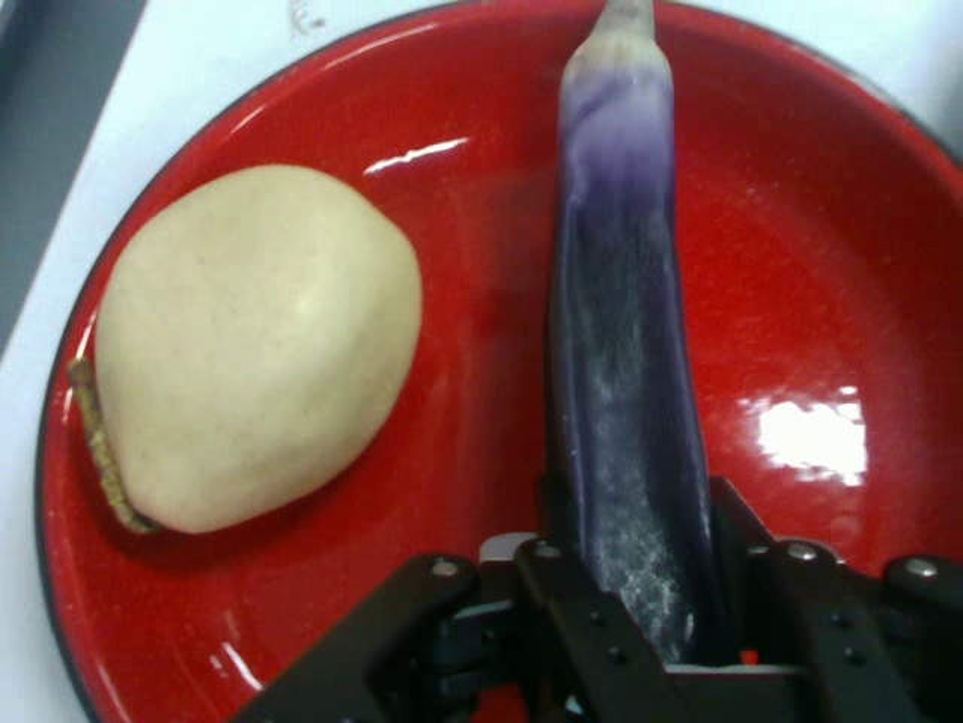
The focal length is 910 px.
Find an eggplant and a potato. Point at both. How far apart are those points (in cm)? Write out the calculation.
Eggplant: pixel (625, 363), depth ≈ 18.1 cm
Potato: pixel (249, 347), depth ≈ 19.5 cm
Difference in the image plane ≈ 7.8 cm
Depth difference = 19.5 - 18.1 = 1.4 cm
Straight-line distance = √(difference in the image plane² + depth difference²) = √(7.8² + 1.4²) = 7.9 cm
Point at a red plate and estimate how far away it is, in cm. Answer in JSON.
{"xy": [841, 271], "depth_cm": 25.3}
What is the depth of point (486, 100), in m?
0.276
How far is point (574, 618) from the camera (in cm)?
11.2
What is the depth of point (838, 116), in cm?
24.4
